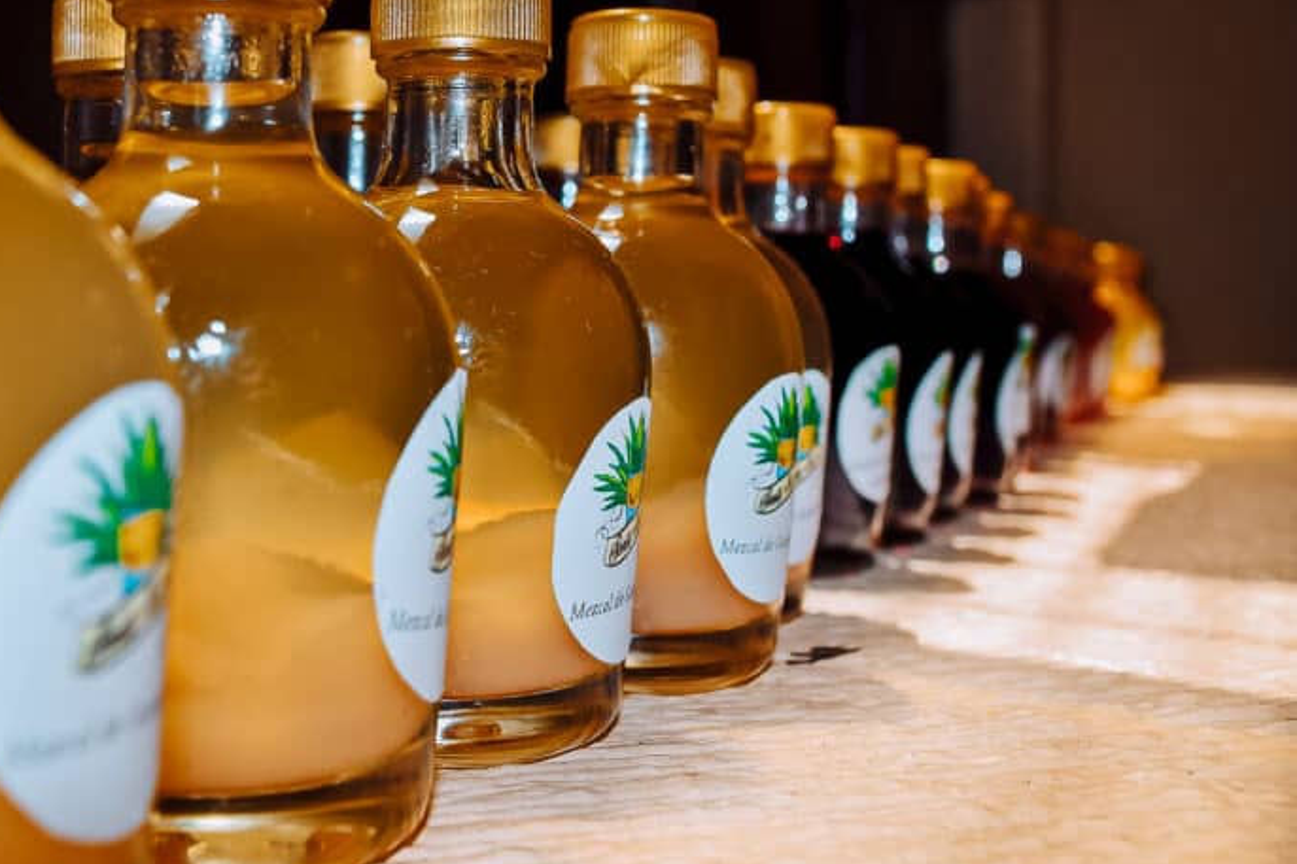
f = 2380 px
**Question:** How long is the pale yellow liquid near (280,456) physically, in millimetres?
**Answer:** 88 millimetres

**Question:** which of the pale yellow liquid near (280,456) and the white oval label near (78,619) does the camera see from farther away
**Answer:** The pale yellow liquid

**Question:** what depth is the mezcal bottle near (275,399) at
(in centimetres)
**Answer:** 32.3 centimetres

